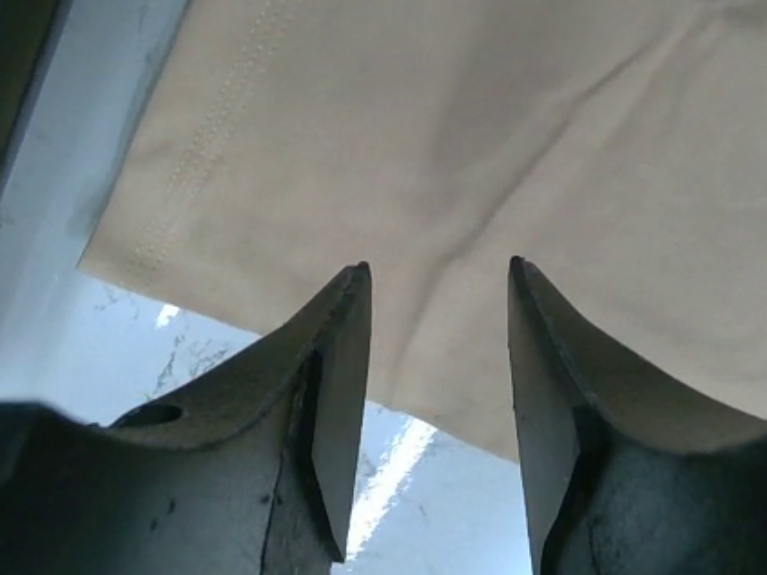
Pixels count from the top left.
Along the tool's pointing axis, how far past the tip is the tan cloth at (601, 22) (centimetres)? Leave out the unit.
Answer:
6.2
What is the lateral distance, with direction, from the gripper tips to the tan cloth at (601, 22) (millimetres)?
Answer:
40 right
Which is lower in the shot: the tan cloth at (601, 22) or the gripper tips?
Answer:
the gripper tips
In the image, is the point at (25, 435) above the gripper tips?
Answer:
no
